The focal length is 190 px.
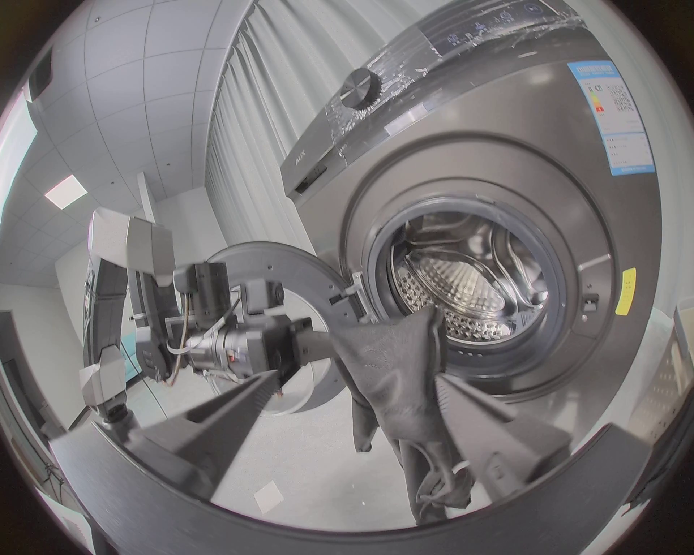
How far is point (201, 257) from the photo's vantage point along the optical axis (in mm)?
3232

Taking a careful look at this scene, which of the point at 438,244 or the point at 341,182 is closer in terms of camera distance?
the point at 341,182

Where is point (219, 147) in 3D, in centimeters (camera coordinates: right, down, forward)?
(-176.7, -178.8, 196.0)

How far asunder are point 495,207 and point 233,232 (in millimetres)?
3569

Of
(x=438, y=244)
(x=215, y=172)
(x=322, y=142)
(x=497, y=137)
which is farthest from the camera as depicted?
(x=215, y=172)

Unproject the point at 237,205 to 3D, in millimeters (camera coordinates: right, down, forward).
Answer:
(-1495, -967, 2227)

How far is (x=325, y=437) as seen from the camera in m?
0.56

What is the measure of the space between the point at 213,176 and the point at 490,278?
4013mm

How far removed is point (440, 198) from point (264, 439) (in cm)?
100.3

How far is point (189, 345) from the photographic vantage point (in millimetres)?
153

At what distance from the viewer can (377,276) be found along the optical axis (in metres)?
0.36

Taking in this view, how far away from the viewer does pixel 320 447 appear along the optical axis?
20.56 inches

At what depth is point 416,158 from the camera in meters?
0.20

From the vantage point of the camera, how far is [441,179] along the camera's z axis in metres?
0.20

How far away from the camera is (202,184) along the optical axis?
3.32 meters

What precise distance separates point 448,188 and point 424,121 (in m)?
0.08

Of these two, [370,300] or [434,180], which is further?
[370,300]

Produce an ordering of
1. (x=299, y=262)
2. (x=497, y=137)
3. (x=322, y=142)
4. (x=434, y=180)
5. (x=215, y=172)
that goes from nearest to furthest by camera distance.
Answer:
1. (x=497, y=137)
2. (x=434, y=180)
3. (x=322, y=142)
4. (x=299, y=262)
5. (x=215, y=172)

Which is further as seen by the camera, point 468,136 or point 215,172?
point 215,172

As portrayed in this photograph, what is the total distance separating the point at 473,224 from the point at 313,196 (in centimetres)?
39.7

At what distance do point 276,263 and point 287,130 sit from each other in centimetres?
115.4

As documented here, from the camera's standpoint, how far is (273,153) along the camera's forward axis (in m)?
1.20

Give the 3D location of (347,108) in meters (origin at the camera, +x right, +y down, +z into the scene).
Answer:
(-0.001, -0.243, 0.216)
